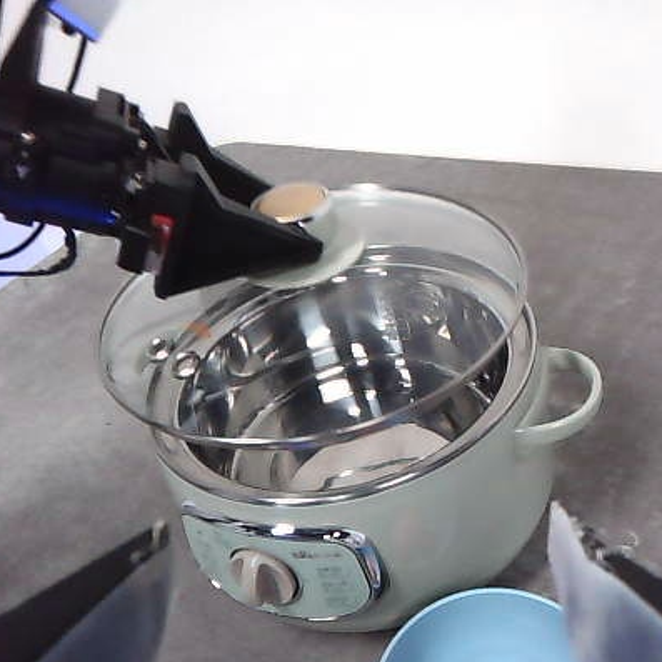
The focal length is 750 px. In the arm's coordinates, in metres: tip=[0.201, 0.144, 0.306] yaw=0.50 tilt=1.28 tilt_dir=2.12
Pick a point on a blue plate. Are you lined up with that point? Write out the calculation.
Blue plate: at (501, 637)
Spot straight below the gripper: below the image
Gap right in the image ≈ 0.033 m
Gap up in the image ≈ 0.148 m
Image right, in the arm's axes = (cos(yaw), sin(yaw)) = (cos(0.50), sin(0.50)) = (0.878, 0.479)
Image up, in the arm's axes = (-sin(yaw), cos(yaw)) = (-0.479, 0.878)
Move = gap right * image right + gap up * image up = 0.033 * (0.878, 0.479) + 0.148 * (-0.479, 0.878) = (-0.042, 0.146) m
Goal = tip + move = (0.201, 0.144) + (-0.042, 0.146) = (0.159, 0.290) m
Distance to move = sqrt((-0.042)^2 + 0.146^2) = 0.152 m
Lined up (within 0.02 m)? 0.152 >= 0.02, so no
